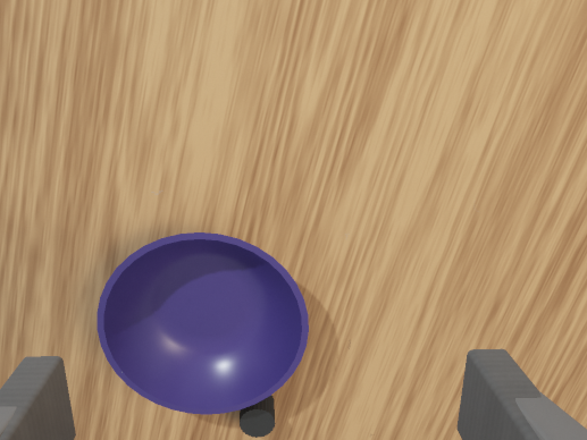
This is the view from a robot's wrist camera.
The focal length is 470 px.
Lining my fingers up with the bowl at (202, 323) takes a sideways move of 0.030 metres left.
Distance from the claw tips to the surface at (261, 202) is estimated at 0.126 metres.
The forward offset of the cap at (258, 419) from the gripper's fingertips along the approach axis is 0.112 metres.
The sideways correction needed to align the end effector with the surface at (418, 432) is 0.086 metres right.
